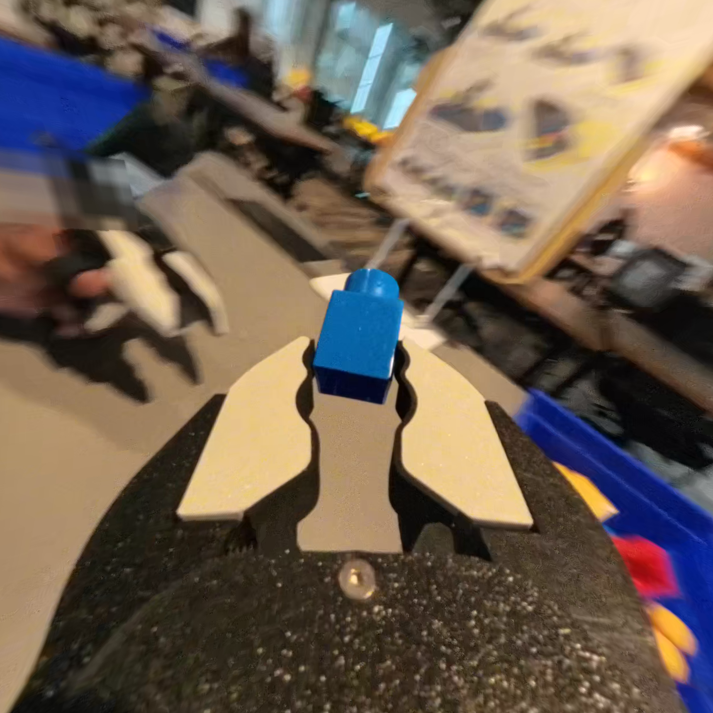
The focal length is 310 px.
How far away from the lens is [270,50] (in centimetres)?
365.1

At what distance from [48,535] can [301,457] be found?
219mm

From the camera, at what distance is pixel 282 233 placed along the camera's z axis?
0.649 m

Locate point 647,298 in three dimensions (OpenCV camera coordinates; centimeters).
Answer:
(166.9, -33.2, 179.9)

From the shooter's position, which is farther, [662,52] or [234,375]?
[662,52]

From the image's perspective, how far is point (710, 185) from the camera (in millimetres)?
5066

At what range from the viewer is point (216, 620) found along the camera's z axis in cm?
4.3

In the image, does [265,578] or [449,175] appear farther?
[449,175]

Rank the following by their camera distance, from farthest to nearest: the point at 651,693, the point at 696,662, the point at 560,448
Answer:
1. the point at 560,448
2. the point at 696,662
3. the point at 651,693

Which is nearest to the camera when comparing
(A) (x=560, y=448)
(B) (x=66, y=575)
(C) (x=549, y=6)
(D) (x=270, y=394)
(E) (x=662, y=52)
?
(D) (x=270, y=394)

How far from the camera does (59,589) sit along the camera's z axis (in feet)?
0.554

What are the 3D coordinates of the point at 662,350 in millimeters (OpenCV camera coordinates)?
(1527, -29, 1559)

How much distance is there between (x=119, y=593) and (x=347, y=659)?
3.8 centimetres

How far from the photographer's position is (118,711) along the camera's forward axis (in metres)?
0.036

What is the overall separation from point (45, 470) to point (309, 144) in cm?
269.6

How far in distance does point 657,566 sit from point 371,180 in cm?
60.1

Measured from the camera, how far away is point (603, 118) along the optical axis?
1.313 feet

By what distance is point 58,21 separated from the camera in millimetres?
2758

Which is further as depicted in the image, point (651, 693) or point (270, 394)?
point (270, 394)

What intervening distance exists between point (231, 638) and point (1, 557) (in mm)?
230

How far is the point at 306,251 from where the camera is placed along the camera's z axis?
63.0 centimetres

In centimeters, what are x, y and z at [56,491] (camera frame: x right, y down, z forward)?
(-19.3, 8.7, 19.9)

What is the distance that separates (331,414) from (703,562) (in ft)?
1.225
